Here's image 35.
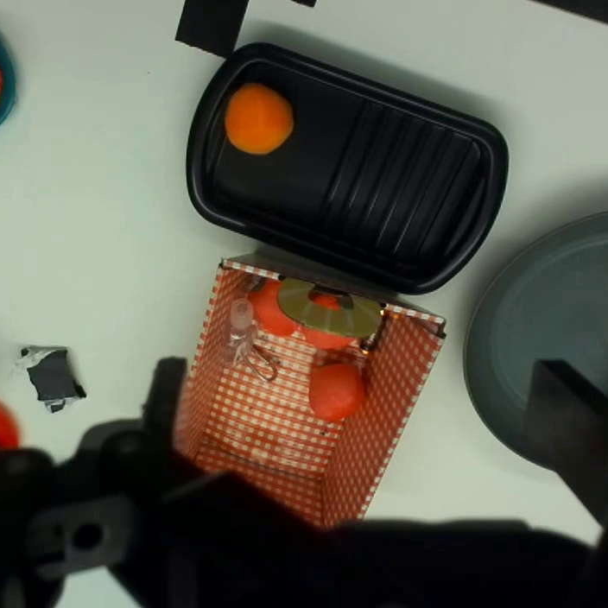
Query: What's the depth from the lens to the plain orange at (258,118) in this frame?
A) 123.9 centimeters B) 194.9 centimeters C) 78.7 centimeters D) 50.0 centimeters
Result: D)
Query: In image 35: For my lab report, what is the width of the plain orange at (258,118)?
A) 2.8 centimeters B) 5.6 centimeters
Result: B)
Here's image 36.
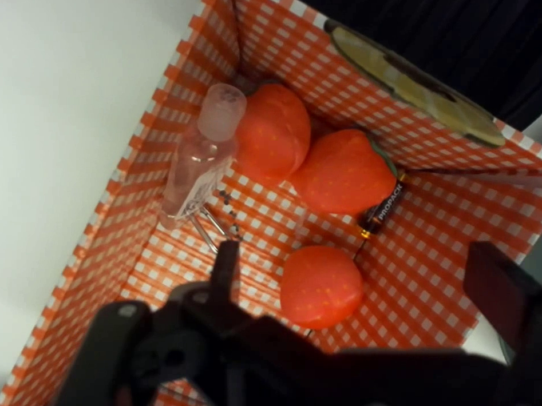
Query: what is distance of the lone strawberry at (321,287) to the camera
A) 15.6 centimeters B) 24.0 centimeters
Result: B)
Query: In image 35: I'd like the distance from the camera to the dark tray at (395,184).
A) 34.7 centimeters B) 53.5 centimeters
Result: B)
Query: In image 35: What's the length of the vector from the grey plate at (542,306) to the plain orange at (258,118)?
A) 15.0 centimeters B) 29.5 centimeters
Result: B)
